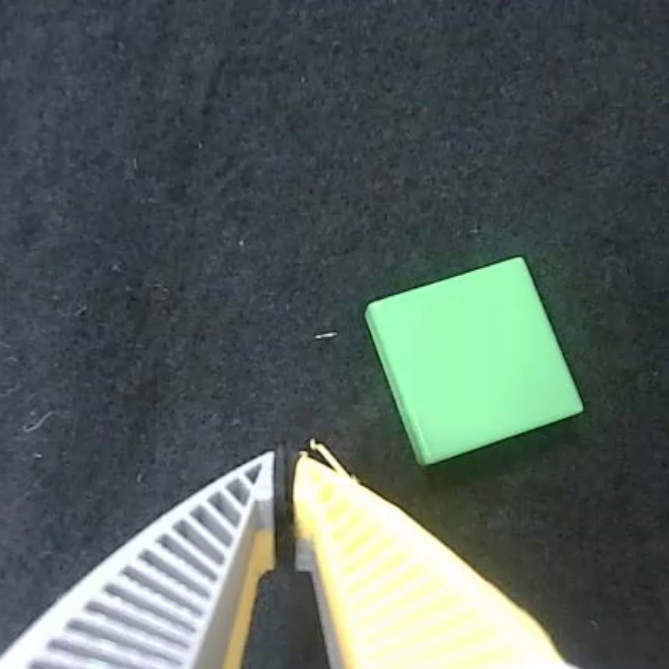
Q: From the camera, how far is the green square? Give it in cm. Write numbers in words.
A: Fourteen centimetres.
Q: Can you estimate how wide the green square actually is? Give it in cm. Write numbers in words.
A: Four centimetres.
